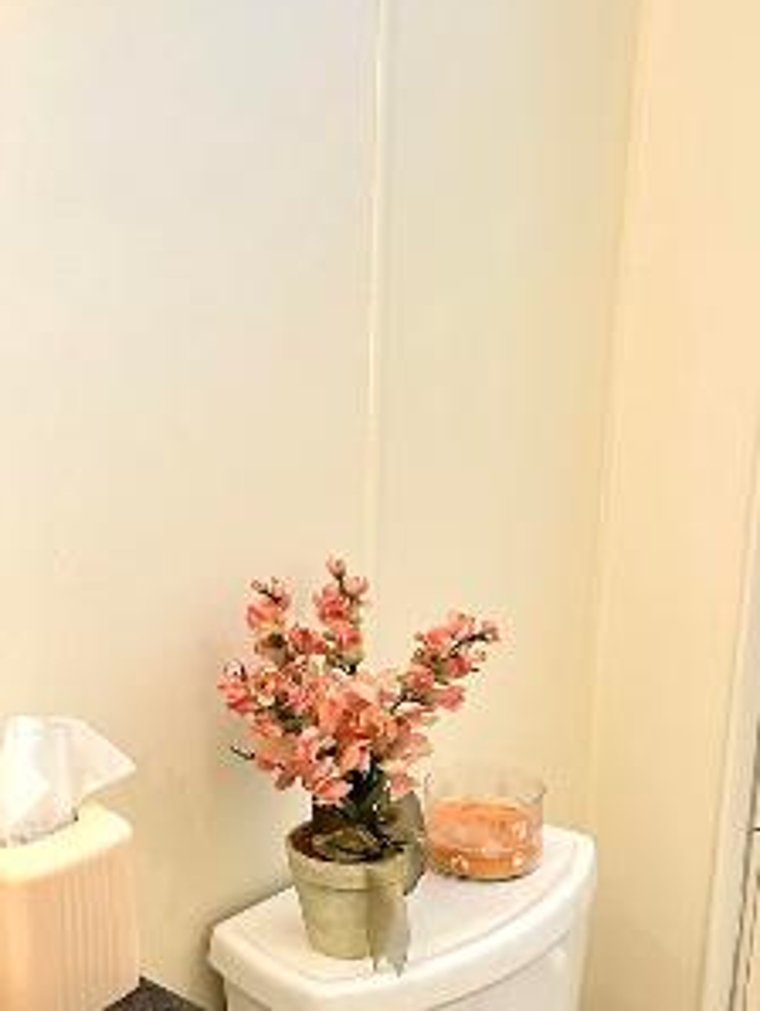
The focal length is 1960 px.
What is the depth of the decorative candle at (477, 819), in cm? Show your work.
Opposite edges: (424, 826), (546, 826)
Actual size ≈ 11.8 cm
Size in pixels = 546 − 424 = 122 px
Depth = focal length × actual size ÷ size in pixels = 1960 × 11.8 ÷ 122 = 189.6 cm
